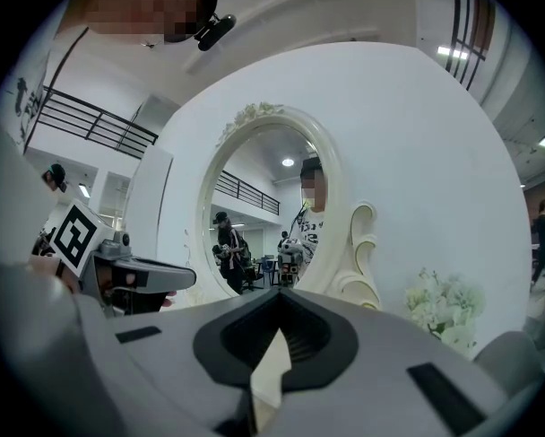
the spot at pixel (370, 210) → the spot at pixel (229, 152) length (cm)	50
viewer distance to the spot at pixel (295, 131) (cm)	33
3D distance between the spot at pixel (243, 135) and the spot at pixel (306, 271) (cm)	48
estimated depth of the spot at pixel (370, 210) (cm)	20
the spot at pixel (359, 295) ↔ the spot at pixel (295, 131) distance (cm)	41
